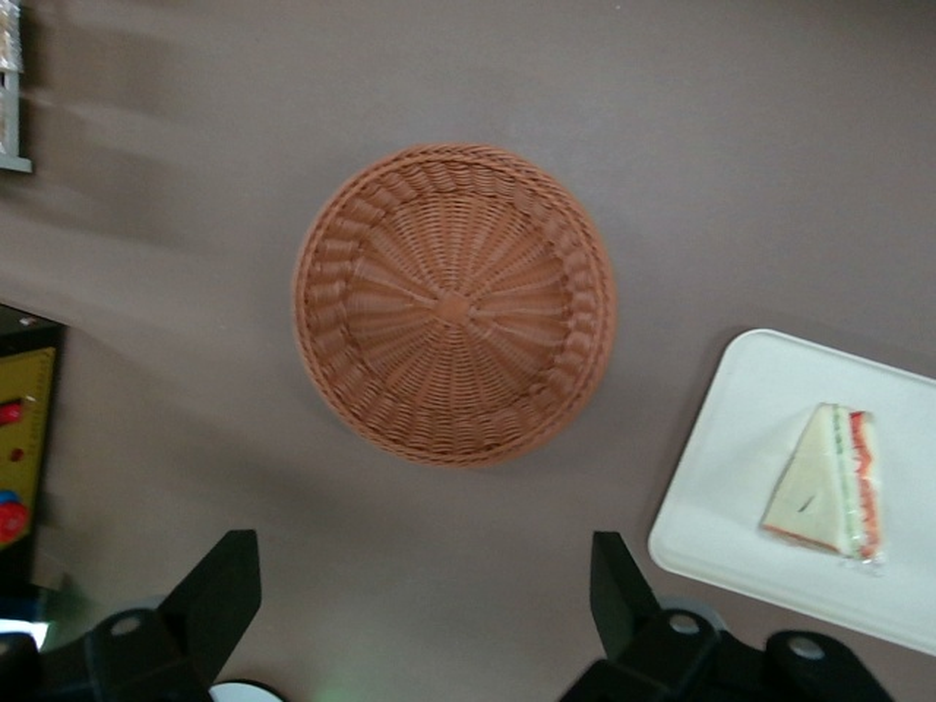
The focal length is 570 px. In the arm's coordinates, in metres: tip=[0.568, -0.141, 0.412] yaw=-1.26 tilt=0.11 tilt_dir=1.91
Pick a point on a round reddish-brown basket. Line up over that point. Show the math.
Round reddish-brown basket: pixel (454, 285)
Where the gripper would land: (500, 344)
Gap right in the picture ≈ -0.045 m
Gap up in the picture ≈ 0.056 m
Picture right, in the arm's axes = (cos(yaw), sin(yaw)) = (cos(-1.26), sin(-1.26)) = (0.306, -0.952)
Picture up, in the arm's axes = (-sin(yaw), cos(yaw)) = (0.952, 0.306)
Move = gap right · picture right + gap up · picture up = -0.045 · (0.306, -0.952) + 0.056 · (0.952, 0.306) = (0.040, 0.060) m
Goal = tip + move = (0.568, -0.141) + (0.040, 0.060) = (0.608, -0.081) m
Length of the move = √(0.040² + 0.060²) = 0.072 m
Lined up to begin with (within 0.02 m)? 0.072 ≥ 0.02, so no
